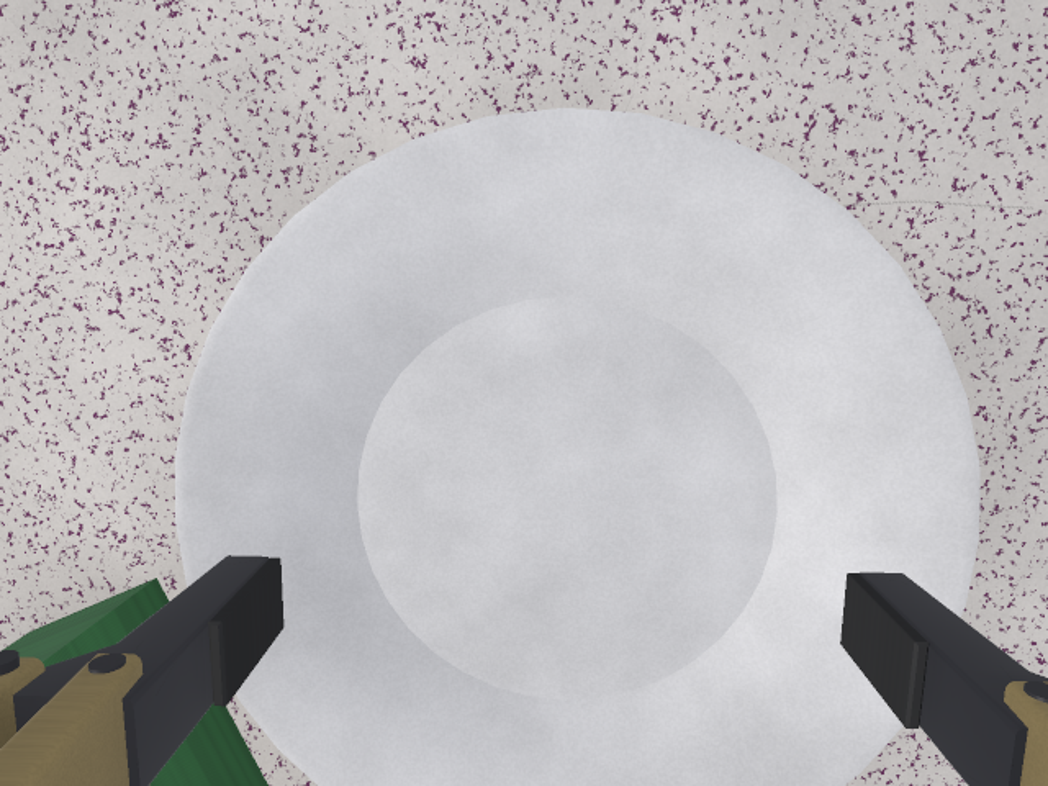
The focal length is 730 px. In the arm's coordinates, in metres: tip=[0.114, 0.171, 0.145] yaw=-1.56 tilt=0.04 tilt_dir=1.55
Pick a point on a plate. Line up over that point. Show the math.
Plate: at (575, 462)
Spot straight below the gripper: (563, 514)
Gap right in the picture: about 0.002 m
Gap up in the picture: about 0.015 m
Picture right, in the arm's axes = (cos(yaw), sin(yaw)) = (cos(-1.56), sin(-1.56)) = (0.011, -1.000)
Picture up, in the arm's axes = (-sin(yaw), cos(yaw)) = (1.000, 0.011)
Move = gap right * picture right + gap up * picture up = 0.002 * (0.011, -1.000) + 0.015 * (1.000, 0.011) = (0.015, -0.002) m
Goal = tip + move = (0.114, 0.171) + (0.015, -0.002) = (0.129, 0.169) m
Length of the move = sqrt(0.015^2 + (-0.002)^2) = 0.015 m
Lined up already (within 0.02 m)? 0.015 < 0.02, so yes
